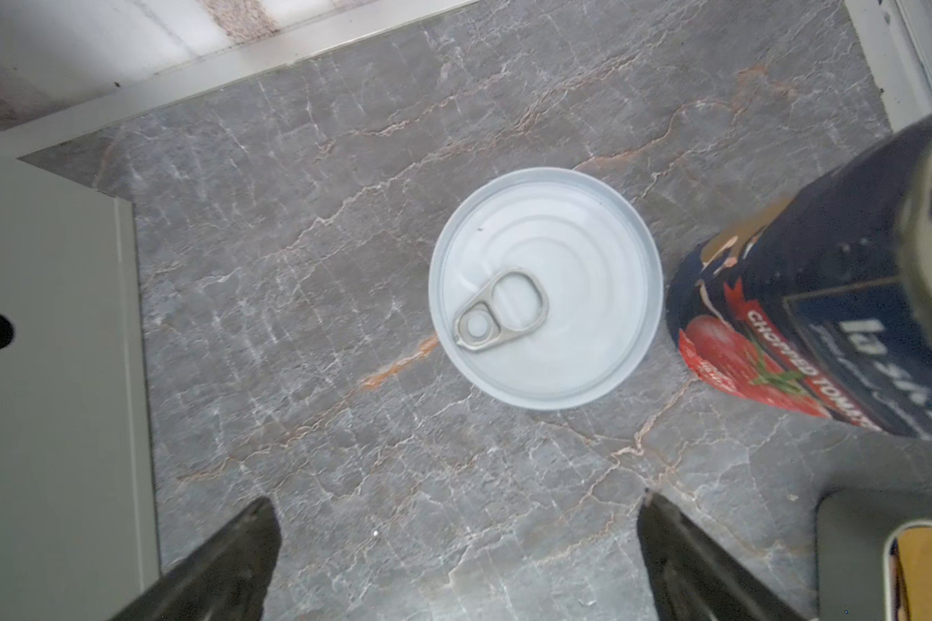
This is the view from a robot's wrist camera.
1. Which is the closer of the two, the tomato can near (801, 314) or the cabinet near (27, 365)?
The tomato can.
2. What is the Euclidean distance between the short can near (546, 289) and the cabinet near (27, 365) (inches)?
Around 8.5 in.
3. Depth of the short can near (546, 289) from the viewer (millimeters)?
Around 129 mm.
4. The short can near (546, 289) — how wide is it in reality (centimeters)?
Around 8.0 cm.
